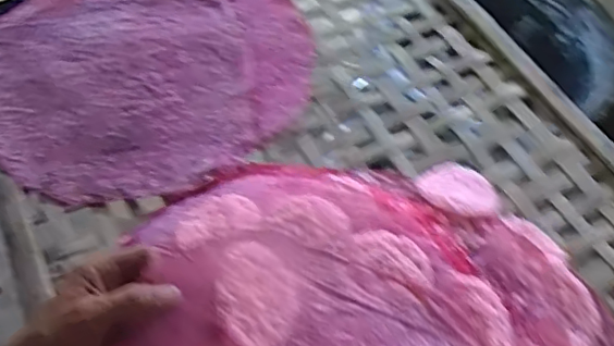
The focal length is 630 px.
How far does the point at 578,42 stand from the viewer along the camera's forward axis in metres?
1.804

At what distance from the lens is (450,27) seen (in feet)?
2.565

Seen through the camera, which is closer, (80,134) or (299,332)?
(299,332)

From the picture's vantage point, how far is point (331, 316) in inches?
20.01

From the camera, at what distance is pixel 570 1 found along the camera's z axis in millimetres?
1776

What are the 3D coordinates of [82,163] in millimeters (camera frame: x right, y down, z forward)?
(-239, -10, 664)

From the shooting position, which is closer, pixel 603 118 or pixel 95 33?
pixel 95 33

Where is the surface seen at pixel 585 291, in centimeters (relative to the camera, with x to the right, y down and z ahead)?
(25.4, 10.8, 58.8)

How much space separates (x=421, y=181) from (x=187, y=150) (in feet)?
0.823

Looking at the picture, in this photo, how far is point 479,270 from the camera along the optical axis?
57.6 cm

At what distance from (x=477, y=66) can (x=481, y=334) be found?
0.339 m

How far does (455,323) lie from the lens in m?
0.531

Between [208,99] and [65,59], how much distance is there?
0.190 m

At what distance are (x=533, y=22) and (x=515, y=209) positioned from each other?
138.2 cm

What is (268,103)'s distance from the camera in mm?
716

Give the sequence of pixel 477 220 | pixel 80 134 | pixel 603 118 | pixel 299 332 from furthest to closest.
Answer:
pixel 603 118, pixel 80 134, pixel 477 220, pixel 299 332

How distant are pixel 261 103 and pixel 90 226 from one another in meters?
0.251

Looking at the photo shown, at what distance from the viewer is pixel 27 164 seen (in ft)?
2.198

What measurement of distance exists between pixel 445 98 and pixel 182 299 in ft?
1.375

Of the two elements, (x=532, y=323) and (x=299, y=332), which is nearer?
(x=299, y=332)

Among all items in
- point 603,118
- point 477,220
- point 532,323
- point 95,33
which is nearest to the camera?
point 532,323

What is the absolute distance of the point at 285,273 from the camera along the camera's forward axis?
0.506m

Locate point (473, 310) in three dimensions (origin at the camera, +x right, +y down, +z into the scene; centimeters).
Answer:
(14.0, 11.7, 54.1)
